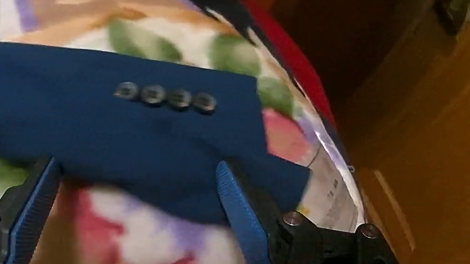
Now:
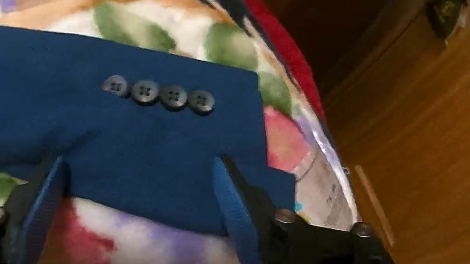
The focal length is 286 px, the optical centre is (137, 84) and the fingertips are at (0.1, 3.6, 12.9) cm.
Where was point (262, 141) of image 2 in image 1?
[261, 138]
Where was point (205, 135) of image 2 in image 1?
[208, 132]
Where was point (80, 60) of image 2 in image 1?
[93, 70]
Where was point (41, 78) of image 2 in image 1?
[60, 86]
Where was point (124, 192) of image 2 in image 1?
[133, 182]
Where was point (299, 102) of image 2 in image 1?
[301, 104]
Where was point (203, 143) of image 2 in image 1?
[206, 139]
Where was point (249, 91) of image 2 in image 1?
[249, 93]
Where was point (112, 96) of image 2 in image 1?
[122, 100]
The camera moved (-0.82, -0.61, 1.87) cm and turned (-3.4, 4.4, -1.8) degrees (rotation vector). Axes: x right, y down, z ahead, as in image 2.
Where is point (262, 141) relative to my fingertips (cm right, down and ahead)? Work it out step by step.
Match in image 1: (261, 138)
Lens distortion: large, but it mostly cancels out here
Corrected for the turn = (261, 138) rotated by (3.4, -4.4, 1.8) degrees = (233, 123)
Parallax in x = 233 - 262 = -29 px
Pixels from centre = 233 - 137 = 96 px
Depth = (focal length * move right - pixels from centre * move ahead) / parallax = (286 * (-0.82) - 96 * 1.87) / (-29) = (-234.52 - 179.52) / (-29) = -414.04 / (-29) = 14.3 cm
Right of the camera ~ 6.8 cm
Down from the camera ~ 3.1 cm
From the fingertips = (right, down, depth) - fingertips = (6.8, 3.1, 14.3) - (0.1, 3.6, 12.9) = (6.7, -0.5, 1.4) cm
Between the fingers? no
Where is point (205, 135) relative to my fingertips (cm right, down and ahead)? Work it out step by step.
Match in image 1: (208, 132)
Lens distortion: small
Corrected for the turn = (208, 132) rotated by (3.4, -4.4, 1.8) degrees = (183, 116)
Parallax in x = 183 - 205 = -22 px
Pixels from centre = 183 - 137 = 46 px
Depth = (focal length * move right - pixels from centre * move ahead) / parallax = (286 * (-0.82) - 46 * 1.87) / (-22) = (-234.52 - 86.02) / (-22) = -320.54 / (-22) = 14.6 cm
Right of the camera ~ 3.6 cm
Down from the camera ~ 2.7 cm
From the fingertips = (right, down, depth) - fingertips = (3.6, 2.7, 14.6) - (0.1, 3.6, 12.9) = (3.5, -0.9, 1.7) cm
Between the fingers? no
